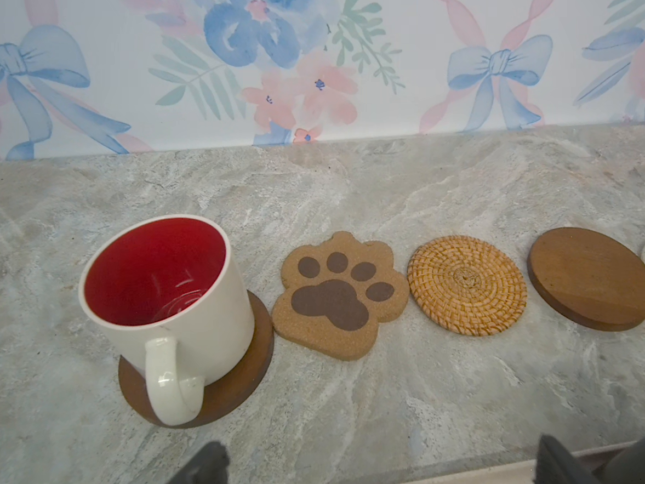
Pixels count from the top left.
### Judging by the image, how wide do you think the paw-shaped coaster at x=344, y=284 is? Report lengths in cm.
I'd estimate 11.0 centimeters.

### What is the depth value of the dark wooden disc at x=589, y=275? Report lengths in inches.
The camera is 13.2 inches from the dark wooden disc at x=589, y=275.

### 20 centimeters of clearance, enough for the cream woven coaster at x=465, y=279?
yes

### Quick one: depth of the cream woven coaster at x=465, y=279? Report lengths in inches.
It's roughly 13.2 inches from the lens.

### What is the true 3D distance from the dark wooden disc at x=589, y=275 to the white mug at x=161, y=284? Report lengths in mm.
356 millimeters or so.

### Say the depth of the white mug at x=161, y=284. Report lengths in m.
Looks like 0.265 meters.

